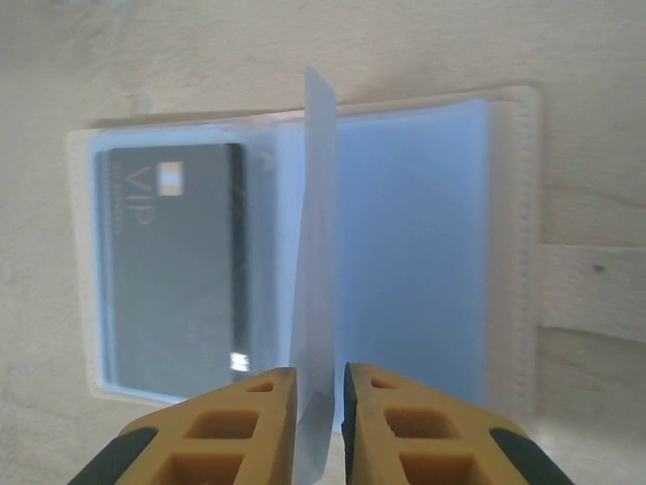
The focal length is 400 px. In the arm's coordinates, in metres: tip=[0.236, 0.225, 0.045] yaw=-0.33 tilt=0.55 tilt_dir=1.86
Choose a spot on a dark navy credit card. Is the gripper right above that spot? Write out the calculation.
Dark navy credit card: pixel (173, 267)
Where the gripper would land: (332, 373)
Offset right in the picture ≈ -0.063 m
Offset up in the picture ≈ 0.023 m
Picture right, in the arm's axes = (cos(yaw), sin(yaw)) = (cos(-0.33), sin(-0.33)) = (0.946, -0.324)
Picture up, in the arm's axes = (-sin(yaw), cos(yaw)) = (0.324, 0.946)
Move = offset right * picture right + offset up * picture up = -0.063 * (0.946, -0.324) + 0.023 * (0.324, 0.946) = (-0.052, 0.042) m
New position = tip + move = (0.236, 0.225) + (-0.052, 0.042) = (0.184, 0.267) m
Length of the move = sqrt((-0.052)^2 + 0.042^2) = 0.067 m
Lined up (within 0.02 m)? 0.067 >= 0.02, so no
